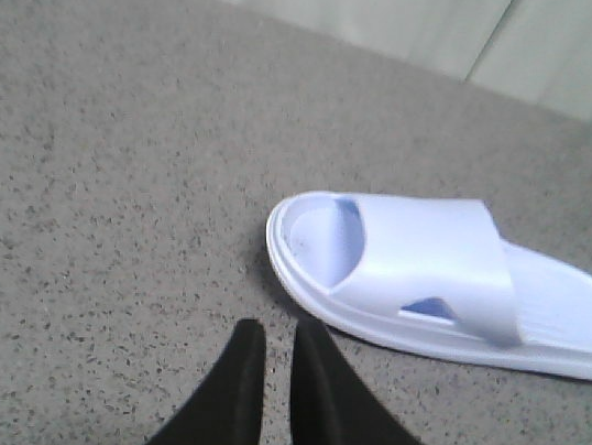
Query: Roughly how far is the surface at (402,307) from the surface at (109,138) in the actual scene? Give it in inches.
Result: ~7.9 inches
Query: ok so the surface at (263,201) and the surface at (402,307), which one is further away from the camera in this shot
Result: the surface at (263,201)
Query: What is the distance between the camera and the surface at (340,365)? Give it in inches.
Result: ~3.7 inches
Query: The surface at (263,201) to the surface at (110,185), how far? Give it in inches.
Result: ~3.6 inches
